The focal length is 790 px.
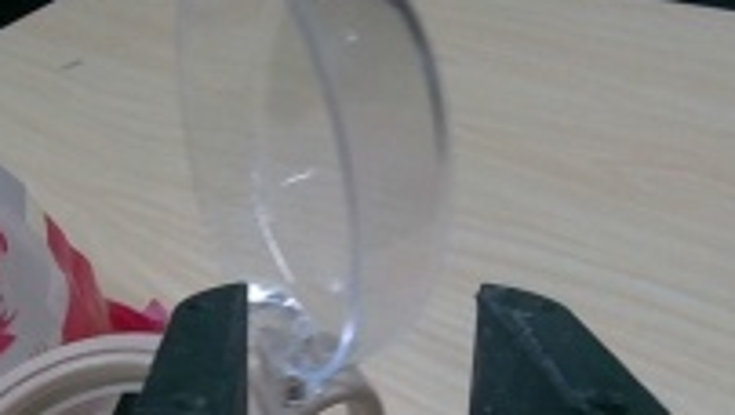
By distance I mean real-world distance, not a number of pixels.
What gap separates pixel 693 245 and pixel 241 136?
0.735 ft

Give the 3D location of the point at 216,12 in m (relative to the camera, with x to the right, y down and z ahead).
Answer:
(-0.030, -0.037, 0.156)

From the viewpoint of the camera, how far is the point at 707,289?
30.9 cm

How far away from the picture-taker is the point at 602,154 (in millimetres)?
384

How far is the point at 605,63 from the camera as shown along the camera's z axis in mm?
450

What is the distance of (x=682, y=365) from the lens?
11.04 inches

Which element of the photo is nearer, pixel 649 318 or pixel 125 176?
pixel 649 318

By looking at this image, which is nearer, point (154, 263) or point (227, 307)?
point (227, 307)

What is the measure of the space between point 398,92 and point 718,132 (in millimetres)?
315

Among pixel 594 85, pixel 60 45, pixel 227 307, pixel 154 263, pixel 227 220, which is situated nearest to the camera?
pixel 227 307

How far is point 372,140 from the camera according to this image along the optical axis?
0.11 m

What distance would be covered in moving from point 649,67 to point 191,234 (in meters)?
0.26

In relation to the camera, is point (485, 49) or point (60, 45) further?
point (60, 45)

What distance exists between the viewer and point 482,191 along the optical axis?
0.37 metres

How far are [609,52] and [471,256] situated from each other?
7.24 inches

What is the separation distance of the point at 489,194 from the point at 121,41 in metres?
0.31

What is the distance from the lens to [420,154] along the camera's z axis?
0.388 ft

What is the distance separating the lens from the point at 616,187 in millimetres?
363

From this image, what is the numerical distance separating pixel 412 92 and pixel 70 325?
0.536 feet

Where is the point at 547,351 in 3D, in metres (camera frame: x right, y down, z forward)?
(0.019, 0.016, 0.087)

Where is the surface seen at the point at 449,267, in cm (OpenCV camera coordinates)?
(3.3, 2.6, 33.2)

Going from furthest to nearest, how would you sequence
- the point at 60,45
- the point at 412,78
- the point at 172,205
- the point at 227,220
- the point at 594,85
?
1. the point at 60,45
2. the point at 594,85
3. the point at 172,205
4. the point at 227,220
5. the point at 412,78

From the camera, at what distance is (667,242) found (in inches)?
13.08
